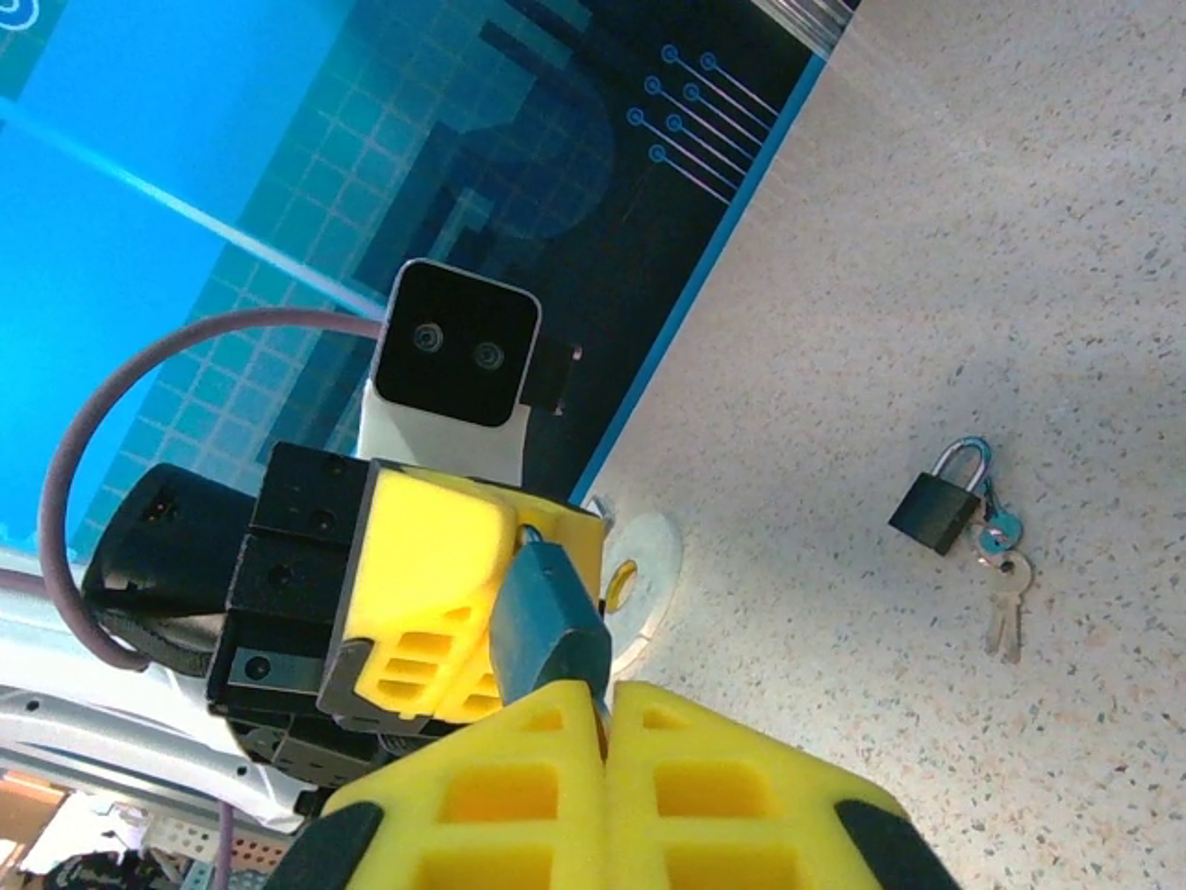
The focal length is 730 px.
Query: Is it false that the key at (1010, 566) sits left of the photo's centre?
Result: yes
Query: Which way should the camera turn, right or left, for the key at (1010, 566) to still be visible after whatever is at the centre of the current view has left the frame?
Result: right
